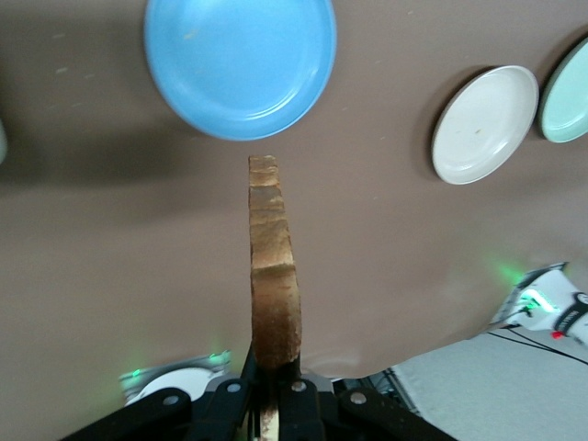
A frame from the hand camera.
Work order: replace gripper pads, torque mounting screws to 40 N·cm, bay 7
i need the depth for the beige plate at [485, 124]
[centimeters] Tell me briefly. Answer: The beige plate at [485, 124] lies at roughly 58.7 centimetres from the camera.
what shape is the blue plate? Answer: The blue plate is round.
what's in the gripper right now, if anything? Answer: The gripper is holding a brown slice that looks like bread, seen edge-on.
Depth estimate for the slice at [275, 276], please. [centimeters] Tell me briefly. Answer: The depth of the slice at [275, 276] is 11.0 centimetres.
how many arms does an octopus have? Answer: Eight
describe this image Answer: A black gripper holds a thin brown item over a brownish table with blue, white and mint plates, and some equipment with green lights is visible nearby.
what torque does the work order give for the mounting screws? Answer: 40 N·cm
